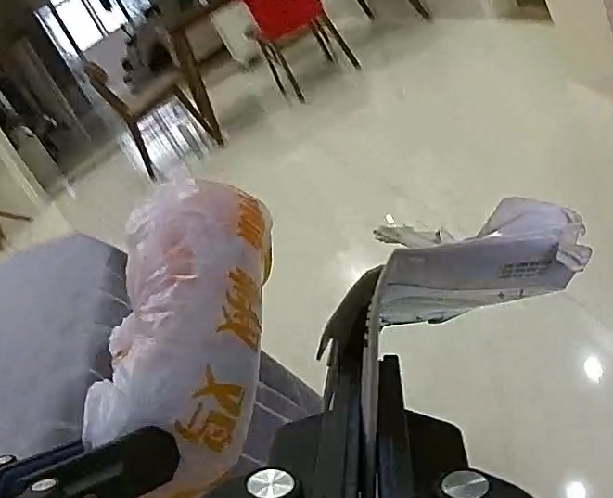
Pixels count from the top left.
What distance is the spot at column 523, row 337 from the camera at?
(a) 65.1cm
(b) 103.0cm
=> b
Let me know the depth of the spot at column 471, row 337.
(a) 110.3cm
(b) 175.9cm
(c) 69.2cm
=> a
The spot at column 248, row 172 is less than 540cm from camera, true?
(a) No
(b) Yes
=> b
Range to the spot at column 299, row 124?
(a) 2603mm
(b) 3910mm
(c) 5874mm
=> a
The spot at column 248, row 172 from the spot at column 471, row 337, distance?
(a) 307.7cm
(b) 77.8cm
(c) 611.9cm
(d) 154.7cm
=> d
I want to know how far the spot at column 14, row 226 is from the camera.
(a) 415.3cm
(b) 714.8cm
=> a
